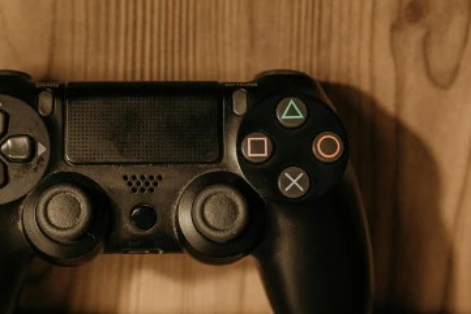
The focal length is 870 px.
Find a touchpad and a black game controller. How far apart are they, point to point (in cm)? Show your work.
Touchpad: pixel (142, 124), depth ≈ 31.0 cm
Black game controller: pixel (144, 199), depth ≈ 30.8 cm
Gap across the image ≈ 2.7 cm
Depth gap = 31.0 − 30.8 = 0.2 cm
Straight-line distance = √(gap across the image² + depth gap²) = √(2.7² + 0.2²) = 2.7 cm
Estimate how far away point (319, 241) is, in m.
0.307
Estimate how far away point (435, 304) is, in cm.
36.3
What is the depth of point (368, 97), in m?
0.342
